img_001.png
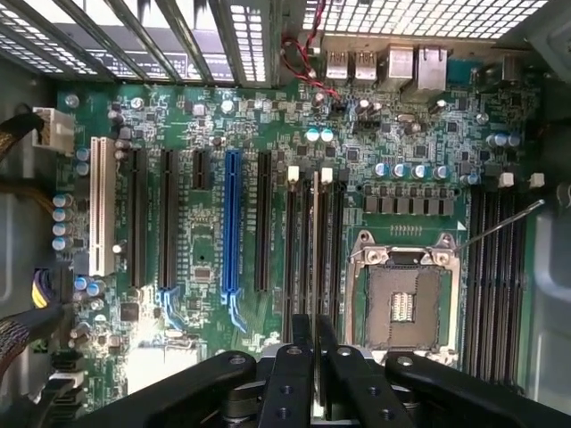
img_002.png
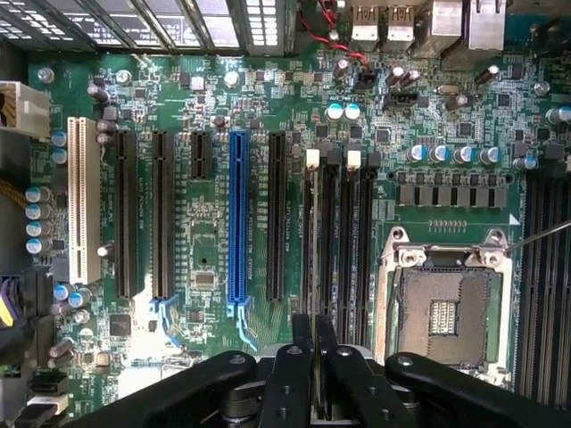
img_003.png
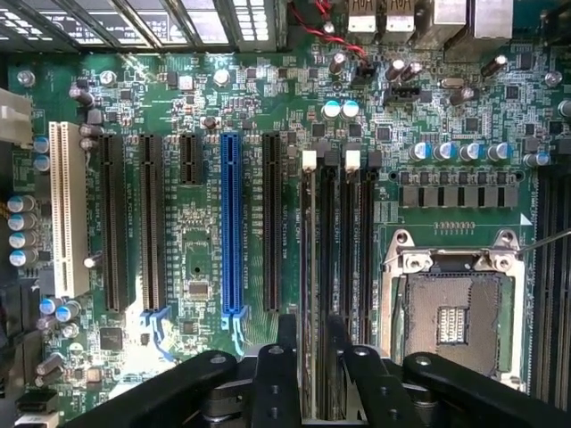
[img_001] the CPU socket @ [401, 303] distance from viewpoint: 0.235 m
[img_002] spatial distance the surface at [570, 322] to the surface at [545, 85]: 0.134 m
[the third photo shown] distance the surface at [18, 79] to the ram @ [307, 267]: 0.177 m
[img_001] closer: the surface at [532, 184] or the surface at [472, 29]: The surface at [472, 29]
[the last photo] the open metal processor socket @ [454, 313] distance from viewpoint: 0.184 m
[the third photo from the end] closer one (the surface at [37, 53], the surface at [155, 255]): The surface at [37, 53]
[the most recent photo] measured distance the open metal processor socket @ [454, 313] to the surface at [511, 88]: 0.120 m
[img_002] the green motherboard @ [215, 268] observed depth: 0.196 m
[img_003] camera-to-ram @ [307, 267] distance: 0.184 m
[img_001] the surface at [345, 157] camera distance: 0.232 m
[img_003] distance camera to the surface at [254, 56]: 0.179 m
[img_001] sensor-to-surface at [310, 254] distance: 0.232 m
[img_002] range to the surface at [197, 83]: 0.189 m
